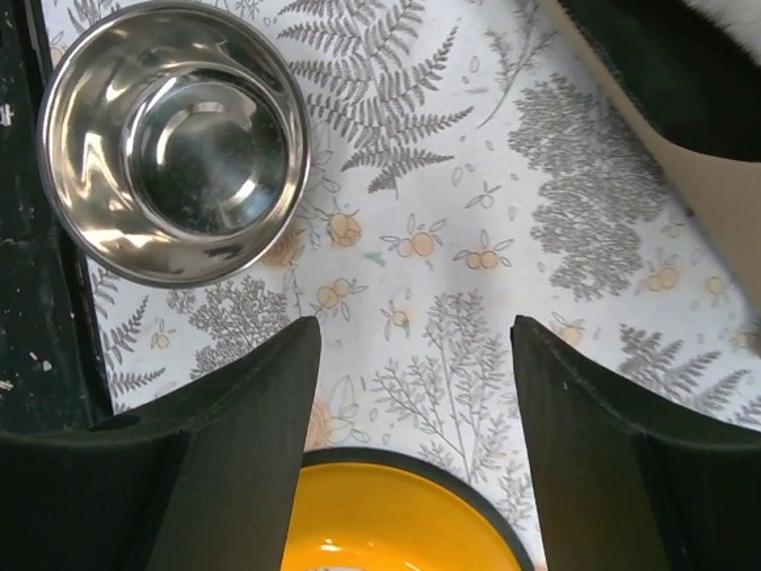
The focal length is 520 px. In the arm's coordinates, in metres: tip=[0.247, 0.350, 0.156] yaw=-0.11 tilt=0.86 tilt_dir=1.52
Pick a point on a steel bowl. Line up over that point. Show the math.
Steel bowl: at (173, 125)
Going straight down, the gripper lands at: (433, 292)
Error right in the picture ~ -0.147 m
Error up in the picture ~ 0.093 m
Picture right, in the arm's axes = (cos(yaw), sin(yaw)) = (cos(-0.11), sin(-0.11)) = (0.994, -0.110)
Picture up, in the arm's axes = (-sin(yaw), cos(yaw)) = (0.110, 0.994)
Move = error right * picture right + error up * picture up = -0.147 * (0.994, -0.110) + 0.093 * (0.110, 0.994) = (-0.136, 0.109) m
Target = tip + move = (0.247, 0.350) + (-0.136, 0.109) = (0.111, 0.459) m
Distance to move = sqrt((-0.136)**2 + 0.109**2) = 0.174 m
Lined up before the move (within 0.02 m)? 0.174 >= 0.02, so no
